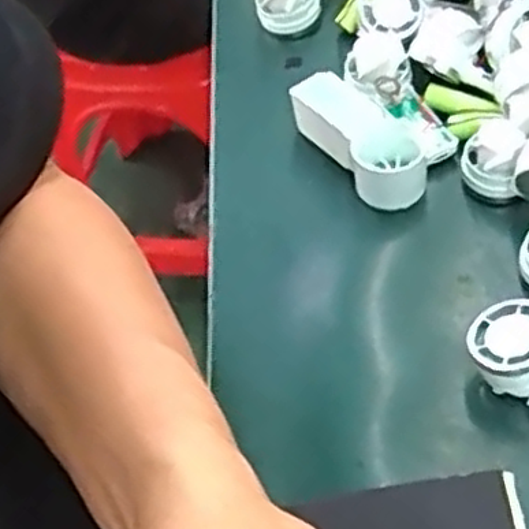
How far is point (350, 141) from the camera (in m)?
0.479
